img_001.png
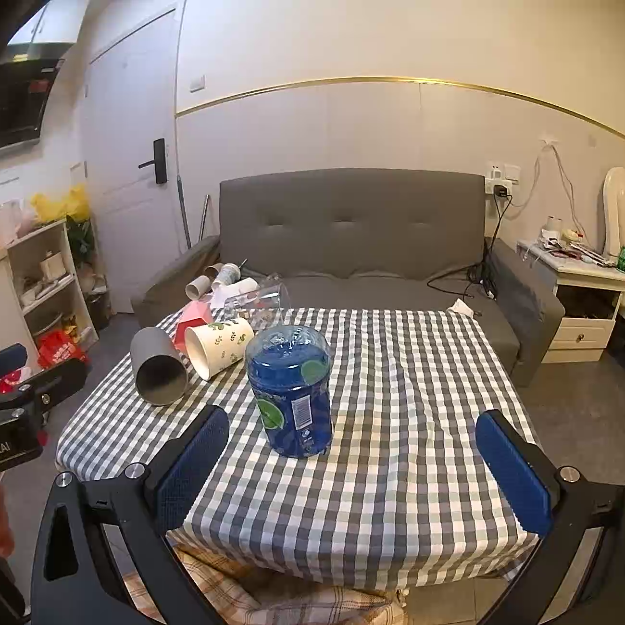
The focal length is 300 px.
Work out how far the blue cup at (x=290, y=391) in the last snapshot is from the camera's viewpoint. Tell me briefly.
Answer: Its depth is about 21.6 cm.
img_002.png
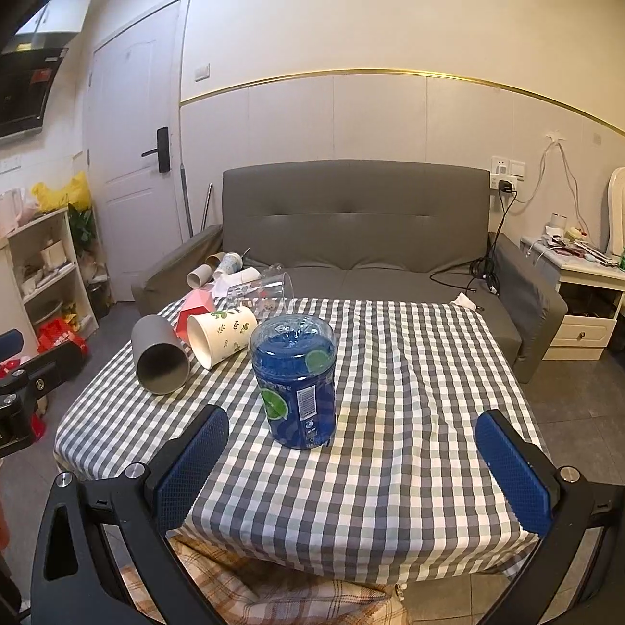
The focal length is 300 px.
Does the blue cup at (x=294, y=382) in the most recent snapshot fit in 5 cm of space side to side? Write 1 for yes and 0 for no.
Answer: 0
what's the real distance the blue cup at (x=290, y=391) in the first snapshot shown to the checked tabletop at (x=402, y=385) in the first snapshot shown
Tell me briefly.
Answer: Estimated: 16.5 cm.
